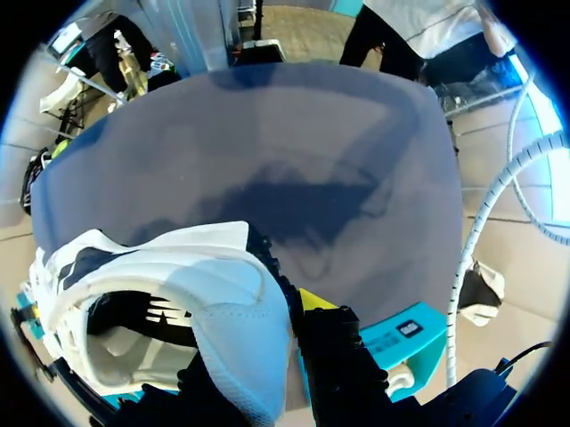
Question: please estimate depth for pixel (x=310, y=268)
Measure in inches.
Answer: ~13.5 in

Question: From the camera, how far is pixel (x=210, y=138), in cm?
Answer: ~30.8 cm

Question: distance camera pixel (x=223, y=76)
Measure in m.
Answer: ~0.300 m

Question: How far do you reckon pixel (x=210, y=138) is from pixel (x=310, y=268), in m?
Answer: ~0.306 m

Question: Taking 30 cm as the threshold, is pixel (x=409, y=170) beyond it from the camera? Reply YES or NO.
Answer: YES

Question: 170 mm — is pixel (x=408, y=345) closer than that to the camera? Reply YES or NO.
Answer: NO

